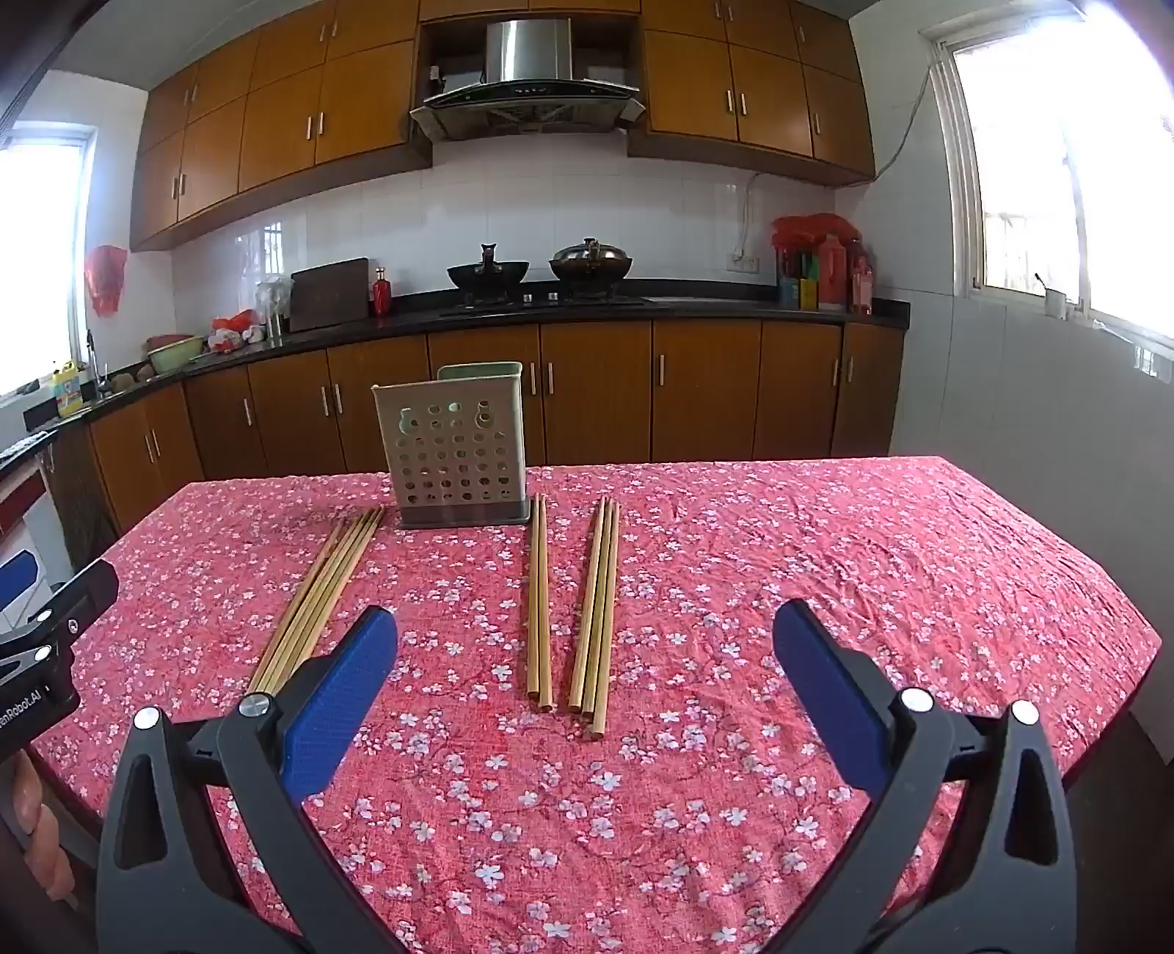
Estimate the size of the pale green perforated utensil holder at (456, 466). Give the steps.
True size ≈ 15.9 cm
Edges: (445, 366), (457, 528)
Apparent size = √((457 − 445)² + (528 − 366)²) = 162 px
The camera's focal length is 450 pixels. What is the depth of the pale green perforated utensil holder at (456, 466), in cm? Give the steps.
Distance = focal length × true size / apparent size = 450 × 15.9 / 162 = 44.2 cm
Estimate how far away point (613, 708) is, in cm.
23.5
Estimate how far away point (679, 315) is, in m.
1.468
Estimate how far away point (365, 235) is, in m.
1.708
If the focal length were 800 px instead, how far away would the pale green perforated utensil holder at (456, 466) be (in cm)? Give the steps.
Distance = focal length × true size / apparent size = 800 × 15.9 / 162 = 78.5 cm
